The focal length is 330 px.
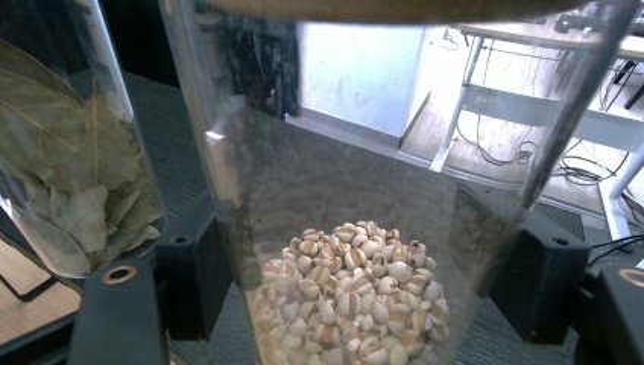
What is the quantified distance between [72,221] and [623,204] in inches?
81.39

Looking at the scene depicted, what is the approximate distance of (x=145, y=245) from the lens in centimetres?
18.0

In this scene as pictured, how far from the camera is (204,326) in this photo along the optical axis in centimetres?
7.3

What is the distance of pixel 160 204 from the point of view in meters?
0.189

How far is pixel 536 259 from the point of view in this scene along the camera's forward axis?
69 millimetres

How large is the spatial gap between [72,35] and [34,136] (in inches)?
1.72

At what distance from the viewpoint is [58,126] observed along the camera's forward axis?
0.449 ft

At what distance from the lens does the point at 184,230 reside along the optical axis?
2.83 inches

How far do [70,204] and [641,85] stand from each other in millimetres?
3676

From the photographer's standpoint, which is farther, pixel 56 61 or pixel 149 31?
pixel 149 31

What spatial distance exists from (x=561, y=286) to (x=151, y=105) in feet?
1.147

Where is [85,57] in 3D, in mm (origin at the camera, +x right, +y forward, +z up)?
(-96, 133, 51)

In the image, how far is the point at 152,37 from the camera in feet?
4.246

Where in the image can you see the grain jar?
[357,228]

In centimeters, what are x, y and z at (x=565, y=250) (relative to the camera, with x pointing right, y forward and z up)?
(5.0, 6.6, -1.4)

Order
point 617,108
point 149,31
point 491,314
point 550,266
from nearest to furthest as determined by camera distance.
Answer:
point 550,266 → point 491,314 → point 149,31 → point 617,108

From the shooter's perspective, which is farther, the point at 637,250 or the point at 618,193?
the point at 618,193

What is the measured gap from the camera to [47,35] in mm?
124
